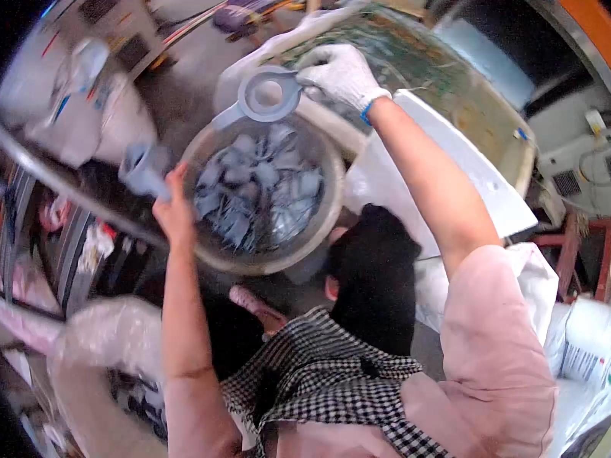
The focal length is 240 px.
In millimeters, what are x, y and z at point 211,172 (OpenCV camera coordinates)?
(-330, -197, 759)

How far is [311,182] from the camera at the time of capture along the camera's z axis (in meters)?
0.809

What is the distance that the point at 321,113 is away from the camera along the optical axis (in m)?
0.609

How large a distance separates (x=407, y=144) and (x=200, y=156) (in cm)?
73.4

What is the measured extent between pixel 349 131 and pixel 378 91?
378 mm

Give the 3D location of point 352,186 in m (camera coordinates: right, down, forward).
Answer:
(0.149, -0.139, 0.738)

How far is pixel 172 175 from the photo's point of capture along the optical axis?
31.5 cm

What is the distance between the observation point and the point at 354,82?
8.76 inches

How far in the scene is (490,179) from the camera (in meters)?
0.351

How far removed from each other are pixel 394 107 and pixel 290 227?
0.663 meters

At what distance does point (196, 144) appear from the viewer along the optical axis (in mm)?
756

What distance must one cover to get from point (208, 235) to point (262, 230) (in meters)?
0.188

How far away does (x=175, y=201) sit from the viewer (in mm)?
316

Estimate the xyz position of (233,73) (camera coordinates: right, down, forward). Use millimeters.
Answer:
(-249, -507, 623)

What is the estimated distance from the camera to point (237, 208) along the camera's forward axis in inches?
30.64

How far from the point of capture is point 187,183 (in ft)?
2.437
